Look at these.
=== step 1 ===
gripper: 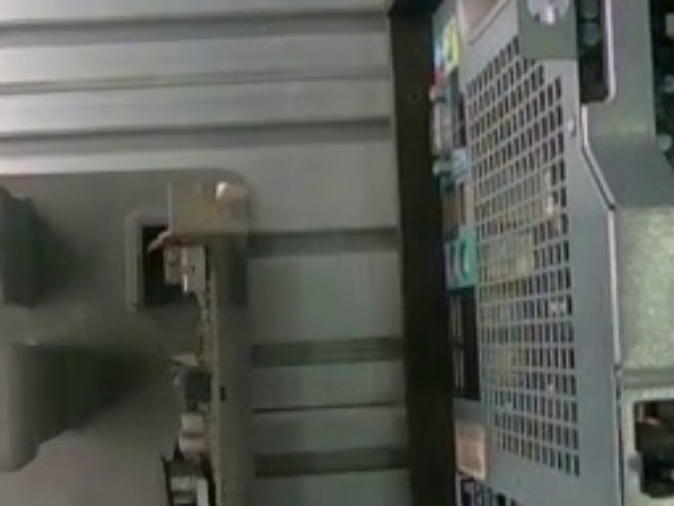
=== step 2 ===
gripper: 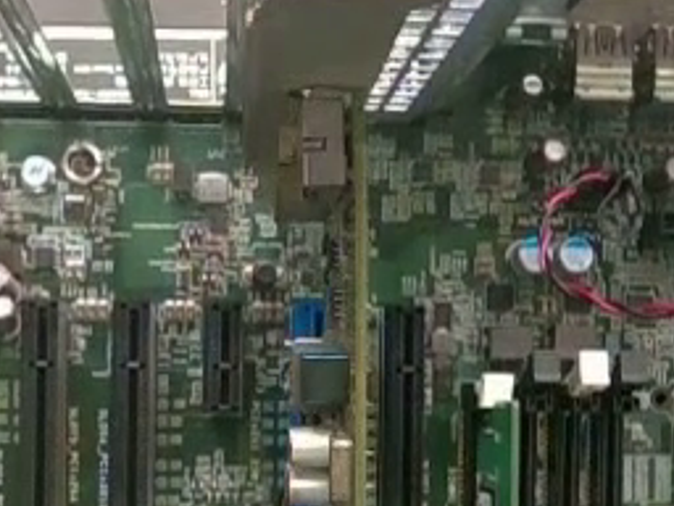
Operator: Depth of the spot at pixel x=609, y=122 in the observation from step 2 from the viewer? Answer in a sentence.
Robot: The depth is 0.253m.
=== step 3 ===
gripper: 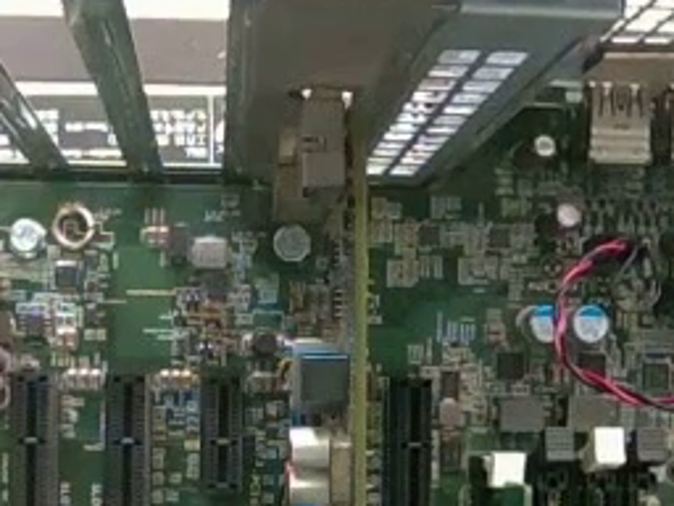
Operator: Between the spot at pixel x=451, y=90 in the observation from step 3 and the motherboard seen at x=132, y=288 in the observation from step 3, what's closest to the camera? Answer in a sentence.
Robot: Pretty sure it's the spot at pixel x=451, y=90 in the observation from step 3.
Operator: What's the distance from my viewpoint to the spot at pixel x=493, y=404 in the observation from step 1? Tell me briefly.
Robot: 0.309m.
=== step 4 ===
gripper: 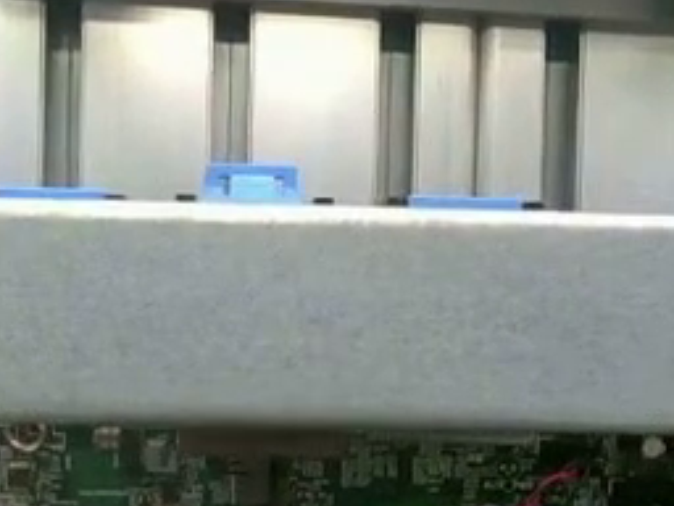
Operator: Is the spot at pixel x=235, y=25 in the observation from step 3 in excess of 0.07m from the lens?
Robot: Yes.
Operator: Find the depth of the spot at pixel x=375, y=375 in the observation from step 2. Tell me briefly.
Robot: Maybe 0.240m.
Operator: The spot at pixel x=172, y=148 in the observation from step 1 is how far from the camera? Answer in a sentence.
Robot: I'd estimate 0.377m.
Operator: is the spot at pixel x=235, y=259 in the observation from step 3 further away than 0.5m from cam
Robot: No.
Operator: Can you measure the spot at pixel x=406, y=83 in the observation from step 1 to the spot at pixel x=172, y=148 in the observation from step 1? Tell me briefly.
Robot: Estimated: 0.086m.
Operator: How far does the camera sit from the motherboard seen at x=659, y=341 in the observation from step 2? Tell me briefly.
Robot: Close to 0.250m.
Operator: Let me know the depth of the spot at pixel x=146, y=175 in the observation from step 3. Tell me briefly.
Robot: About 0.228m from the camera.
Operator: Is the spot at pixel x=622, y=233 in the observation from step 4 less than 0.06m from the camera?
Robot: No.
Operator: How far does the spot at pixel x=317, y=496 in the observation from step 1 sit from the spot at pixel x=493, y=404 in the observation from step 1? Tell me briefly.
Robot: Estimated: 0.093m.
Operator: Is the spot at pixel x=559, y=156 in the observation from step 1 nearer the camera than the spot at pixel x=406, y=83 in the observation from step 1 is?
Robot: Yes.
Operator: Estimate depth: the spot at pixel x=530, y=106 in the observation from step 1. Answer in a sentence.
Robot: The depth is 0.268m.
